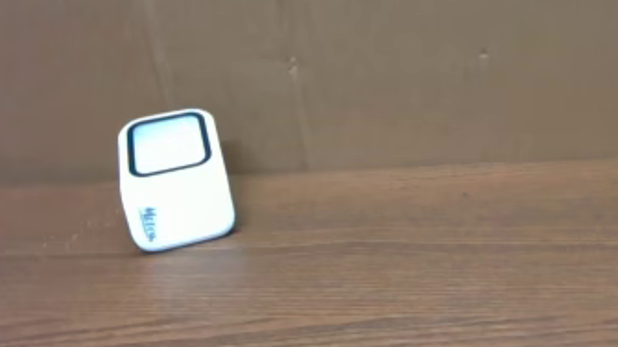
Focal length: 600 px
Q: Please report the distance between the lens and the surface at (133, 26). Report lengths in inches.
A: 25.5
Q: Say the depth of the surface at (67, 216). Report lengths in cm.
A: 64.7
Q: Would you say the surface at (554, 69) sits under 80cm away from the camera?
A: Yes.
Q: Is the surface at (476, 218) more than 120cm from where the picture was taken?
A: No.
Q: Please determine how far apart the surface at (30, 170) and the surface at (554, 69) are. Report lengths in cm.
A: 61.3
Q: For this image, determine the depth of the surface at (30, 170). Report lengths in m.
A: 0.764
